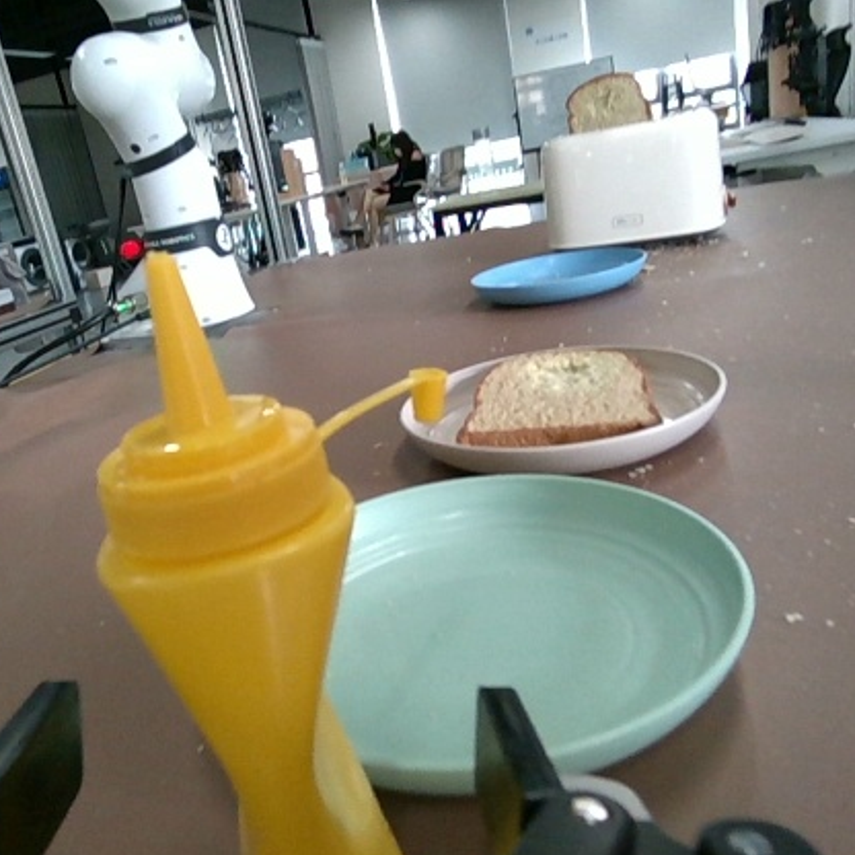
**Question:** If only the left half of the picture were blacked out, would the yellow bottle at <229, 510> be mostly blacked out too?
**Answer:** yes

**Question:** Suppose the right side of the image were blacked out. Would the part of the mint-green plate at <588, 595> be hidden?
**Answer:** yes

